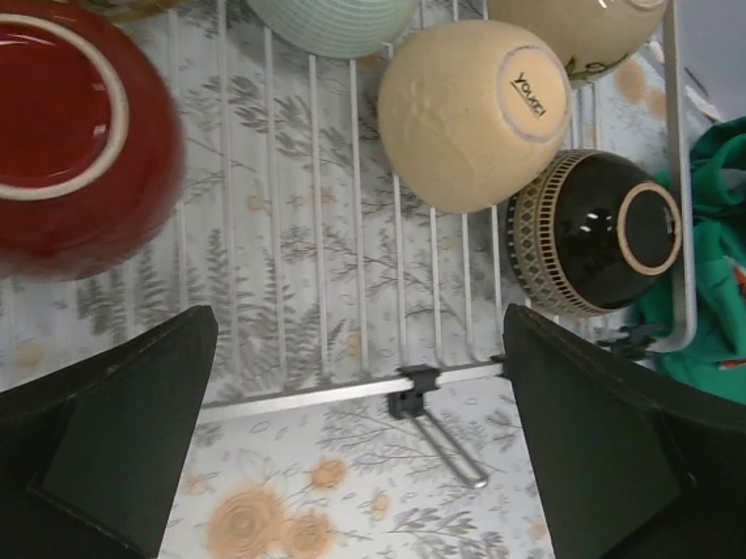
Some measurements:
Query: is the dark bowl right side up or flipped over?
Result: flipped over, base showing
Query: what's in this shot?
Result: A wrist or gripper camera view of a wire dish rack holding red, cream, pale green and dark bowls on a floral-patterned surface, with green cloth at the right edge.
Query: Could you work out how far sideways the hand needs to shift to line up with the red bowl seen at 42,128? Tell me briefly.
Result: 10.2 centimeters to the left, approximately.
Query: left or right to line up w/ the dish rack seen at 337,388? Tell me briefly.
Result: The dish rack seen at 337,388? left.
